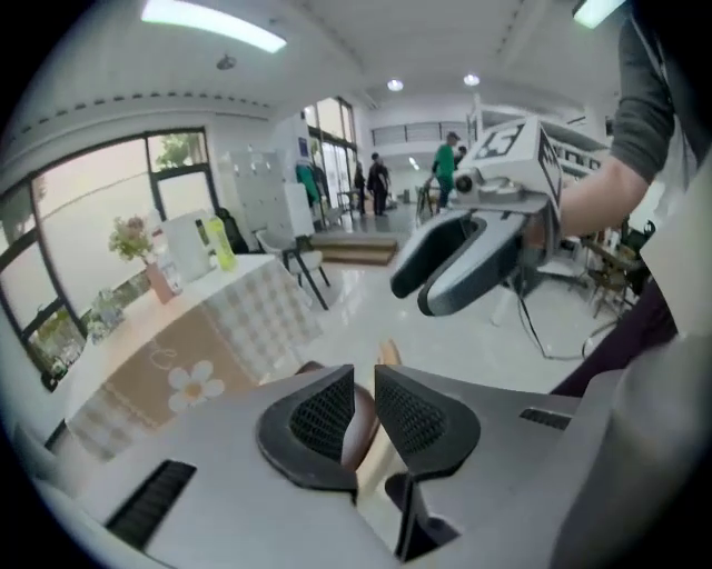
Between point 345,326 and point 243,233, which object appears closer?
point 345,326

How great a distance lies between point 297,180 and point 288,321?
3.470 m

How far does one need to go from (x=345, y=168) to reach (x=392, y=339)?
5.330 m

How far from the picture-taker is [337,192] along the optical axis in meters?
4.264

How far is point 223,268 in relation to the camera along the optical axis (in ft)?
1.733

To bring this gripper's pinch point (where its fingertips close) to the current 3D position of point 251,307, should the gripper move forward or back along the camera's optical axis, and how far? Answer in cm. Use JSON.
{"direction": "forward", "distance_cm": 39.2}

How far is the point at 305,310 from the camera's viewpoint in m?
0.703

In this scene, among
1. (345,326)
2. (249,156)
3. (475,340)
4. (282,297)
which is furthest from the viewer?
(249,156)

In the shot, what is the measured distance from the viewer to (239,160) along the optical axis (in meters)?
1.719

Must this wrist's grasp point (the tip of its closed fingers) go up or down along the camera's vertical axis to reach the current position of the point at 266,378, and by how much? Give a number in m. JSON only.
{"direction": "down", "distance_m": 0.273}

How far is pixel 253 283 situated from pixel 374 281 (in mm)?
1397

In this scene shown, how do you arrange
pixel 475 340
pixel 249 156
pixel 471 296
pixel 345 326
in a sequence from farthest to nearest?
pixel 249 156
pixel 345 326
pixel 475 340
pixel 471 296

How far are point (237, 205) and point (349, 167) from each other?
4.086 m

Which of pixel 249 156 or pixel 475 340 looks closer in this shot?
pixel 475 340

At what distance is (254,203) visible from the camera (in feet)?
6.880

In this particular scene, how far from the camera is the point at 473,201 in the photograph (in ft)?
0.410

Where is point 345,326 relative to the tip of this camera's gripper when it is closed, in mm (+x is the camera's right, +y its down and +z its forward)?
(-105, 269, 1184)

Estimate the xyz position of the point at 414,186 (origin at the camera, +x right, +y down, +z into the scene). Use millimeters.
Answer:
(1833, -3221, 4822)

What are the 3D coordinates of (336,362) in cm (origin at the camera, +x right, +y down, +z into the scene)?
(-13.6, 50.1, 101.9)

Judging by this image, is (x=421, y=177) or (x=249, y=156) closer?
(x=249, y=156)

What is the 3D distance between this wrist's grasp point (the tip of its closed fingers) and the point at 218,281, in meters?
0.540

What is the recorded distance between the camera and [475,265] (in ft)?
0.292

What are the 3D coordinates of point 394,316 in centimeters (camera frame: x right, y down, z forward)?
(29.4, 24.8, 131.5)

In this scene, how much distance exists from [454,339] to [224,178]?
331.0 cm

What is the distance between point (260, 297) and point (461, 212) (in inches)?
23.52

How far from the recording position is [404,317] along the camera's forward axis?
4.224 feet

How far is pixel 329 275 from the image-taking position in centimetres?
206.6
